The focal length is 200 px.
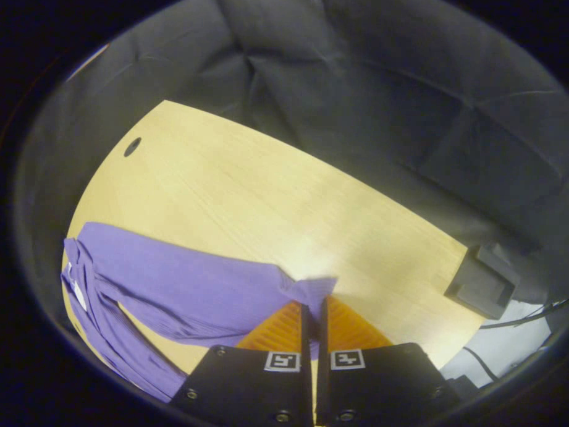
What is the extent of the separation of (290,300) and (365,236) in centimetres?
8.0

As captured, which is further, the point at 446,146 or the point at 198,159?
the point at 446,146

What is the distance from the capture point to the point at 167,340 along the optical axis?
0.15m

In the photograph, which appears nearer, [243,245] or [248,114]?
[243,245]

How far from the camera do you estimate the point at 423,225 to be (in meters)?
0.14

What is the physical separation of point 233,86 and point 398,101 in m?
0.44

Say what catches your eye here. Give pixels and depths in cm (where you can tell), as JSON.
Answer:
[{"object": "black box", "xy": [482, 283]}, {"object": "table", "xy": [262, 191], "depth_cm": 18.4}]

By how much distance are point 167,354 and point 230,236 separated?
0.602ft

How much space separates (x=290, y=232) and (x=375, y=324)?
107 millimetres

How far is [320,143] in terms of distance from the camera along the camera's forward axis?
1.912ft

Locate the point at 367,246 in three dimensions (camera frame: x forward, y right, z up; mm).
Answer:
(143, 63, -27)

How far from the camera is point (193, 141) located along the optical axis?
24.5 cm

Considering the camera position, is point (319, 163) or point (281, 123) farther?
point (281, 123)

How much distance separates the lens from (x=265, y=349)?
0.07m

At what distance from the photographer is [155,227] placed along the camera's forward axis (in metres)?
0.21

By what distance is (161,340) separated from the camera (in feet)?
0.51

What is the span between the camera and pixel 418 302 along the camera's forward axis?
0.12m

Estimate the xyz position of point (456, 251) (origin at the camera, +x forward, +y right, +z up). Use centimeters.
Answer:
(11.9, 13.8, -3.2)
